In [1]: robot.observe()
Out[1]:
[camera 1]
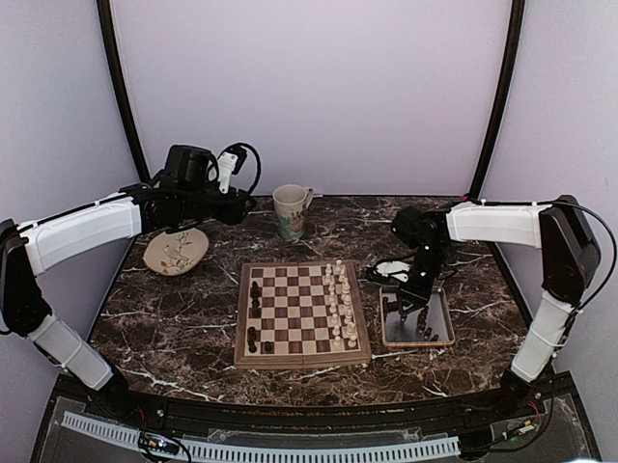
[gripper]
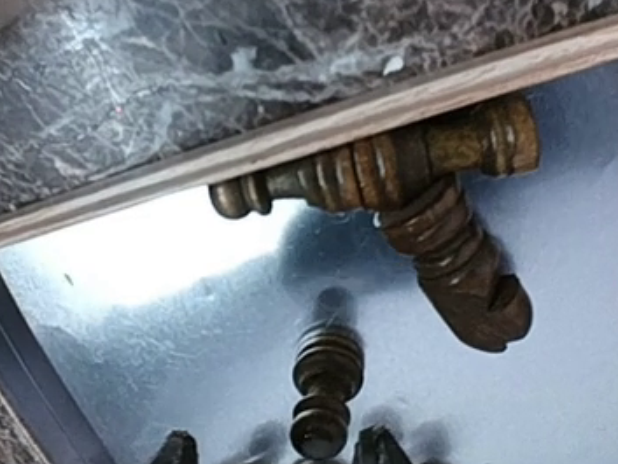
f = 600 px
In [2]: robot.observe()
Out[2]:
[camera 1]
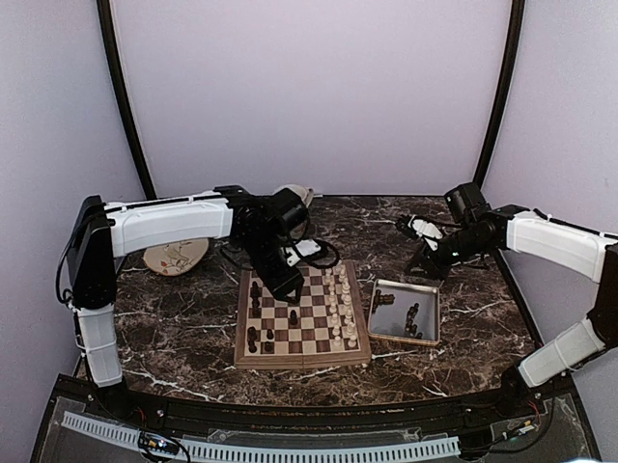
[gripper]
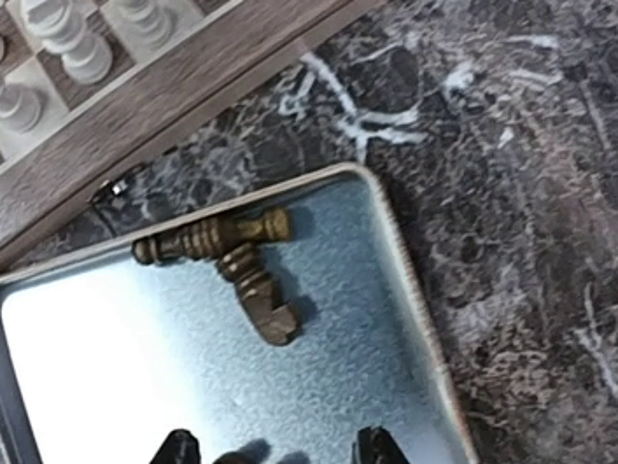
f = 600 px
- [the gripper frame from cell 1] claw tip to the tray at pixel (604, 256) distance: 77 millimetres
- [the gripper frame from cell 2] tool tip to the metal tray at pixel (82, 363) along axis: 96 millimetres
